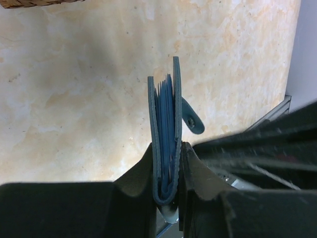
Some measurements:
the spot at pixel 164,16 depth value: 24.1cm.
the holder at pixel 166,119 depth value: 10.7cm.
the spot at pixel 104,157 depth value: 23.1cm.
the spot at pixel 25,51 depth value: 15.9cm.
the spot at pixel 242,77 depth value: 41.7cm.
